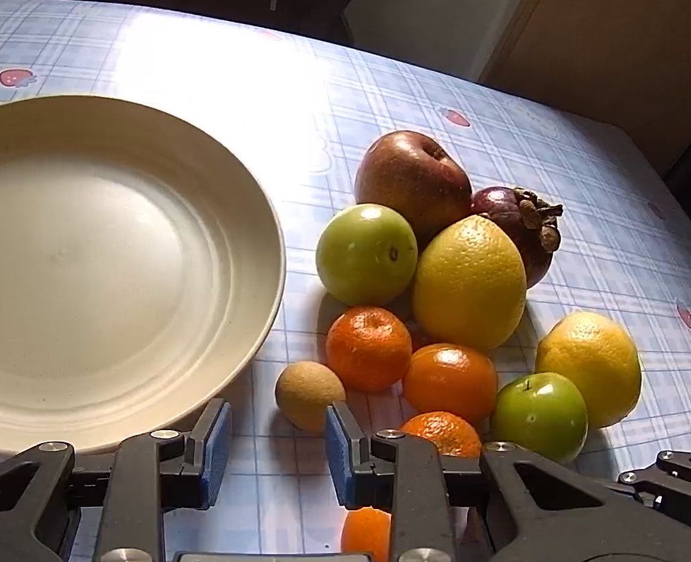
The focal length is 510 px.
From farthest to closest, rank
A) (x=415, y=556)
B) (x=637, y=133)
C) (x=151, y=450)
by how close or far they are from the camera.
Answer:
(x=637, y=133)
(x=151, y=450)
(x=415, y=556)

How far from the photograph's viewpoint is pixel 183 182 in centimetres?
24.1

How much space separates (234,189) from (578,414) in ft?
0.621

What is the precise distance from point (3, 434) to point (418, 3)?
1.300 metres

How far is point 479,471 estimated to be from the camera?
0.095 meters

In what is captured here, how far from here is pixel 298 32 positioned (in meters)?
0.952

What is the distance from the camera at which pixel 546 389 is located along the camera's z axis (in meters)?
0.205

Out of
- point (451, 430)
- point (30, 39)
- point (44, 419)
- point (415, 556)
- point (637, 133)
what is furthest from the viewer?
point (637, 133)

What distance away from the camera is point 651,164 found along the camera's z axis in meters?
0.654

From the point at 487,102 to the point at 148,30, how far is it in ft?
1.077

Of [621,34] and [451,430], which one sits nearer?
[451,430]

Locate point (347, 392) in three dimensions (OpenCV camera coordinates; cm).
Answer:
(0.2, 4.7, 21.4)

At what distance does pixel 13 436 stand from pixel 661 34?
76.8cm

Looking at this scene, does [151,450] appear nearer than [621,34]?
Yes

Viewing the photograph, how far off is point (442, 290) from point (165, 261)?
0.408ft

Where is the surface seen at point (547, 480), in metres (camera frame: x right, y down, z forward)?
(0.039, 0.037, 0.085)

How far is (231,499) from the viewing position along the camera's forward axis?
6.66 inches

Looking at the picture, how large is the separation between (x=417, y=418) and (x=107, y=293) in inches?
5.39

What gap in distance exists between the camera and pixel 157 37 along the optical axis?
0.351 m

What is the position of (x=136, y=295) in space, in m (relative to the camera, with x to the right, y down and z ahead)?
(-0.088, 0.006, 0.201)

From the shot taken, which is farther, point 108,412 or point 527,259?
point 527,259

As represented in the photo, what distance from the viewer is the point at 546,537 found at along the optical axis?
0.202ft

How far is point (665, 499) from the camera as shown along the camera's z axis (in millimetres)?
164
